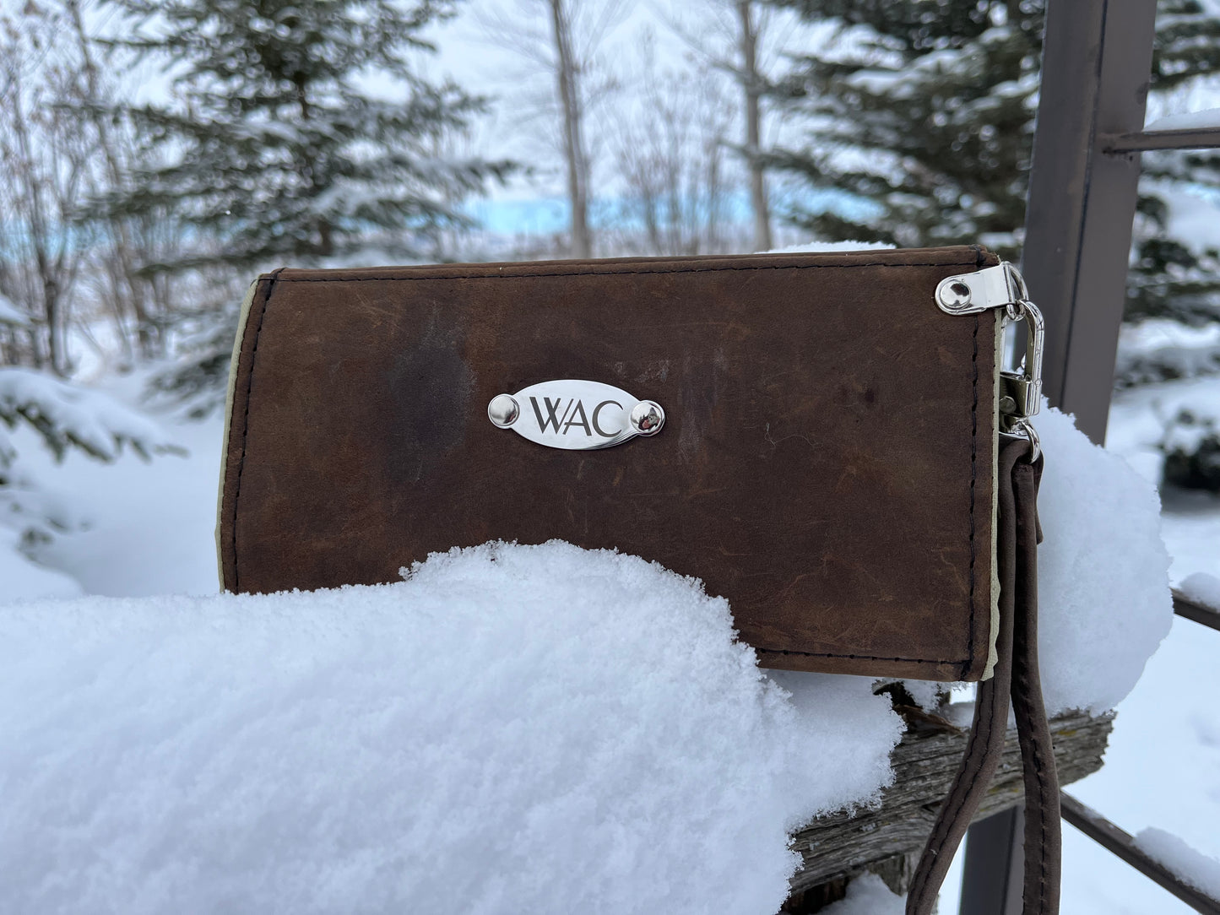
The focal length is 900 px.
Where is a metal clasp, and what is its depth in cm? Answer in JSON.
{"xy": [1016, 307], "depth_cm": 21.6}
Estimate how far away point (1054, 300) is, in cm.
32.6
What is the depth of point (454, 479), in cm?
24.3
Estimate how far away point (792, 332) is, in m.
0.222
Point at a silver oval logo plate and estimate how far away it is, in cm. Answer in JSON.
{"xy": [575, 415], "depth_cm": 23.5}
